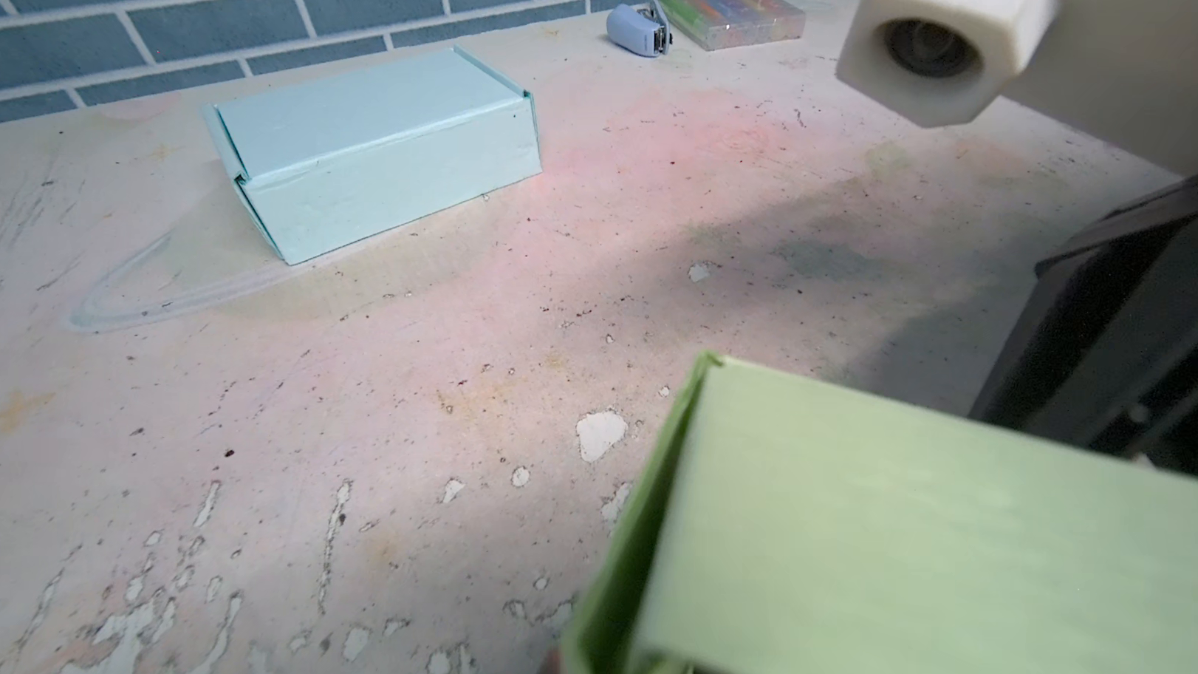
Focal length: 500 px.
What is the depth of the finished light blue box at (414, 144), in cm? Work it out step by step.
Real span ≈ 15.1 cm
Edge pixels: (235, 188), (534, 116)
Span in pixels = √((534 − 235)² + (188 − 116)²) = 308 px
Depth = focal length × real span / span in pixels = 500 × 15.1 / 308 = 24.5 cm
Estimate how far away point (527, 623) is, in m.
0.145
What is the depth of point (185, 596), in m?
0.152
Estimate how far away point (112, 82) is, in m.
0.418
